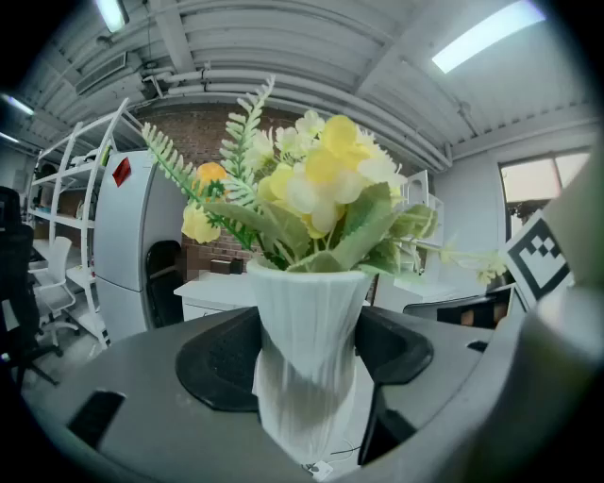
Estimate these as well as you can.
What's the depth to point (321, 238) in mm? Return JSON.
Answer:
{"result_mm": 65}
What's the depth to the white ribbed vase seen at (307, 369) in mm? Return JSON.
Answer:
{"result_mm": 61}
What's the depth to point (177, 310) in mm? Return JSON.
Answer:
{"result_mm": 830}
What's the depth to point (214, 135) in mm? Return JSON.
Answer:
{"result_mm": 1100}
